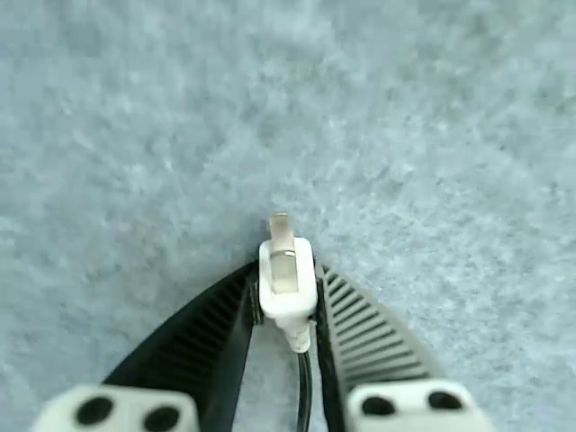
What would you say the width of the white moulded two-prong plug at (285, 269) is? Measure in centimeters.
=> 1.5 centimetres.
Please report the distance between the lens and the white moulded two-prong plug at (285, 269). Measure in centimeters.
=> 10.5 centimetres.
